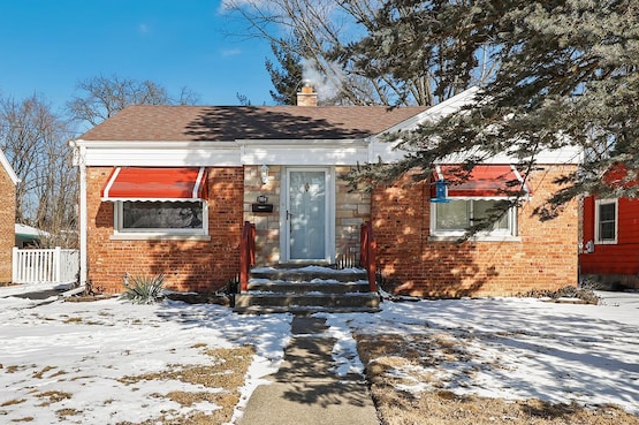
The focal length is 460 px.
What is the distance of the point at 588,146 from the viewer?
12.5 ft

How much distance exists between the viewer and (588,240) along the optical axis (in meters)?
15.5

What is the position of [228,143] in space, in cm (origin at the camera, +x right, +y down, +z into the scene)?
(-201, -154, 1030)

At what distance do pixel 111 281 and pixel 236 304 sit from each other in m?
3.70

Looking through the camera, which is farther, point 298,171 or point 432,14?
point 298,171

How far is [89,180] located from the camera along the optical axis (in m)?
10.5

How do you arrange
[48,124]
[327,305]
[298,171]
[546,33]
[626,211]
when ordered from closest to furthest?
[546,33]
[327,305]
[298,171]
[626,211]
[48,124]

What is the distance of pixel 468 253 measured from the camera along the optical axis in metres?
10.1

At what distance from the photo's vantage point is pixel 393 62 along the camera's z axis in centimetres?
513

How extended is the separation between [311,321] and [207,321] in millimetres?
1716

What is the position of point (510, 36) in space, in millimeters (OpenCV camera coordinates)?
(1896, -1747, 4507)

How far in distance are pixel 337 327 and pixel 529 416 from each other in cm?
372

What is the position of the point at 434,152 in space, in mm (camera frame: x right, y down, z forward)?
(1232, -640, 4882)

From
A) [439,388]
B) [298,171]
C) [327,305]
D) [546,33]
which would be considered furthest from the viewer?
[298,171]

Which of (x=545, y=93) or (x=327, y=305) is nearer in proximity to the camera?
(x=545, y=93)

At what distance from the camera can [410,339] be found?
20.7 feet

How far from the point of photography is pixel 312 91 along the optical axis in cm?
1449

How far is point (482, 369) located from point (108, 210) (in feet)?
28.7

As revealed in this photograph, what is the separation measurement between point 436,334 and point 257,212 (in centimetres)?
500

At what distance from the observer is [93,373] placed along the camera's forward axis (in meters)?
4.88

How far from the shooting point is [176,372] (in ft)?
16.0

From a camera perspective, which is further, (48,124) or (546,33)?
(48,124)

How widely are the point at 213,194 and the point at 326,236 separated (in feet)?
8.88
